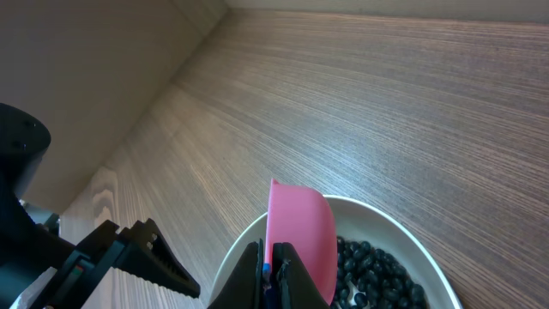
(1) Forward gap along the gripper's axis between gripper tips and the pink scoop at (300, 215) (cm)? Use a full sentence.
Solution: For the fingertips to be even with the pink scoop at (300, 215), the arm must advance 2.5 centimeters.
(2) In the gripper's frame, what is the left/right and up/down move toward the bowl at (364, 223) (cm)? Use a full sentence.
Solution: To center the bowl at (364, 223) on the tool axis, the gripper moves 6.6 centimeters to the right and 5.5 centimeters down.
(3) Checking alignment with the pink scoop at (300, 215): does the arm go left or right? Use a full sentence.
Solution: In the photo, the pink scoop at (300, 215) is found to the right of the gripper.
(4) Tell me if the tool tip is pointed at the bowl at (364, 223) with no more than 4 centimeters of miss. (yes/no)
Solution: No
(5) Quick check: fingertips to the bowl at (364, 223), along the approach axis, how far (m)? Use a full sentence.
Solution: The approach-axis offset between the TCP and the bowl at (364, 223) is 0.087 meters.
